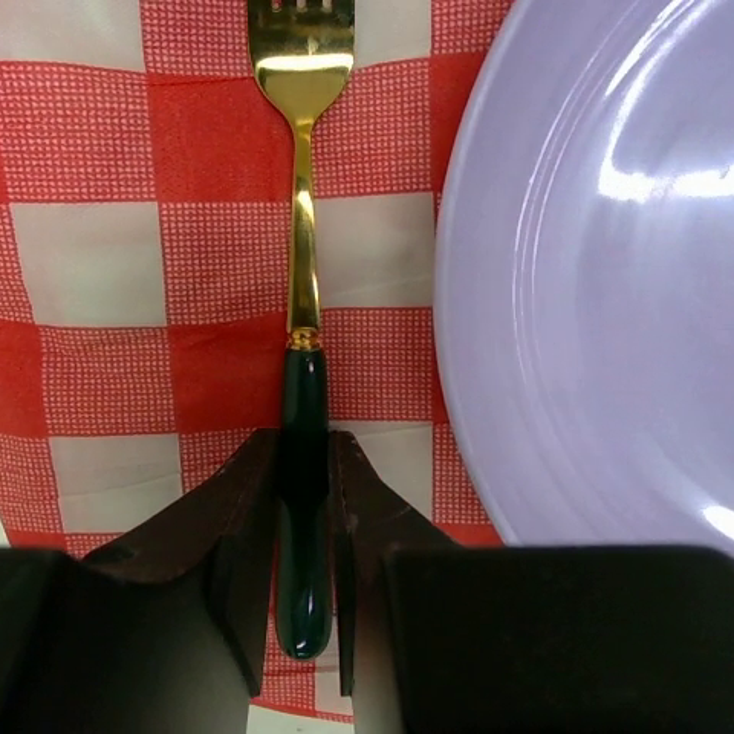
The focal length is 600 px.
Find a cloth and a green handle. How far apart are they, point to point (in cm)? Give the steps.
Cloth: pixel (94, 146), depth ≈ 12.7 cm
Green handle: pixel (305, 587), depth ≈ 14.5 cm
Offset in the image plane ≈ 11.0 cm
Depth offset = 14.5 - 12.7 = 1.8 cm
Total distance = √(offset in the image plane² + depth offset²) = √(11.0² + 1.8²) = 11.1 cm
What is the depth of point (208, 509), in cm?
9.2
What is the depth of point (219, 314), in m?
0.141
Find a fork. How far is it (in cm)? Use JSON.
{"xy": [300, 38], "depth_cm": 12.7}
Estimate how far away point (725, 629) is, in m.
0.031
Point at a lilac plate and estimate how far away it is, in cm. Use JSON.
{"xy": [630, 276], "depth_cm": 13.1}
